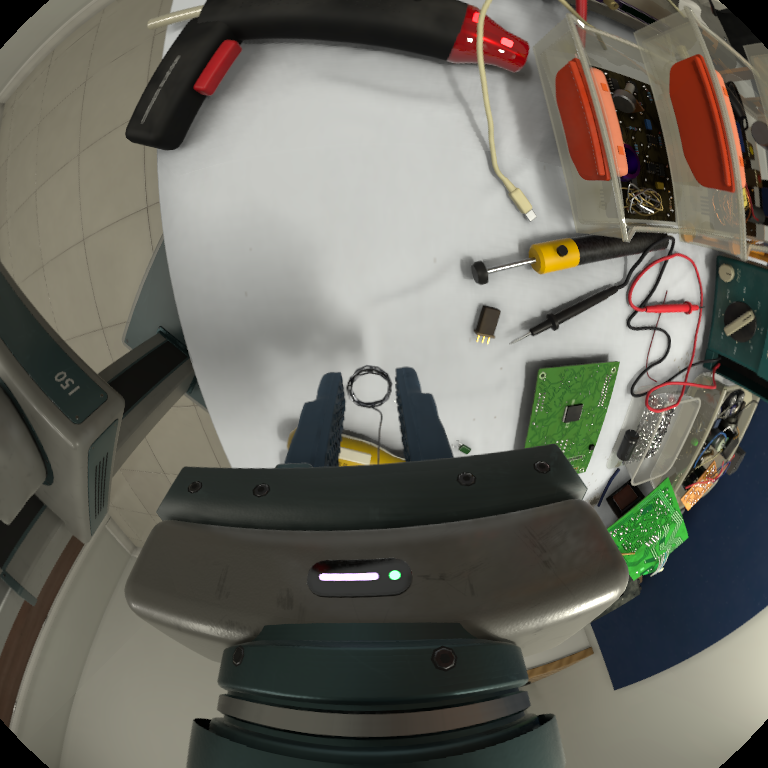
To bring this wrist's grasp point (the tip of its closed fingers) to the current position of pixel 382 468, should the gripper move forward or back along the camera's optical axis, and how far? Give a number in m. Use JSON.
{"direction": "back", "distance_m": 0.089}

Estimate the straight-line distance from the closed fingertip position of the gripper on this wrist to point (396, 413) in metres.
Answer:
0.07

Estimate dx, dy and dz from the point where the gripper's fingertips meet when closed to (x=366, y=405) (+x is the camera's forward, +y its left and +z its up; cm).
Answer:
(0.0, 0.2, -1.0)

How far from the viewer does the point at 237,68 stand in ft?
0.35

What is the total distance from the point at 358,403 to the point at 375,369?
0.83 inches

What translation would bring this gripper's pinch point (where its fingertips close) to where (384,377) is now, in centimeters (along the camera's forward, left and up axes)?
(-0.7, -0.8, 0.4)

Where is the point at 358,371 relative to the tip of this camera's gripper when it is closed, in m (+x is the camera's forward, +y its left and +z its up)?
(-0.008, 0.005, 0.008)

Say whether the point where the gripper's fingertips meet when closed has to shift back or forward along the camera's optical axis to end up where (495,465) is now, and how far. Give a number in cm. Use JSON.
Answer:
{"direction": "back", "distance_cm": 9.1}

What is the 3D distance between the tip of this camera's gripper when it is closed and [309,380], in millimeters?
69

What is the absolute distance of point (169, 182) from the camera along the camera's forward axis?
141mm

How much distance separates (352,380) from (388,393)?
0.02m

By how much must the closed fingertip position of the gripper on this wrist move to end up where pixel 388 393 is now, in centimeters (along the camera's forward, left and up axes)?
(-0.1, -1.0, -0.4)

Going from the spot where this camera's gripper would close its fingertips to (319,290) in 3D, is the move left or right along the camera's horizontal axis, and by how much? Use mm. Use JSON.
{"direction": "left", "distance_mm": 33}

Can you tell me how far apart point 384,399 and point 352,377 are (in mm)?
22

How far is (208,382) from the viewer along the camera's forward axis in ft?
0.70

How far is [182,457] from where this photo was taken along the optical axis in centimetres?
123.0

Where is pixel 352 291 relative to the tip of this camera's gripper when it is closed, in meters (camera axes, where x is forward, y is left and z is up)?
(0.024, 0.012, 0.060)

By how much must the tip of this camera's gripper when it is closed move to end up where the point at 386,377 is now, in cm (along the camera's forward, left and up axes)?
(-0.6, -0.9, 0.4)

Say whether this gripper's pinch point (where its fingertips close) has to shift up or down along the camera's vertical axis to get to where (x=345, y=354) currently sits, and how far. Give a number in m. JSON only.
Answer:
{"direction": "up", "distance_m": 0.021}

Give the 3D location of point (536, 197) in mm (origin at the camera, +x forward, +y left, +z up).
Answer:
(158, -100, 122)
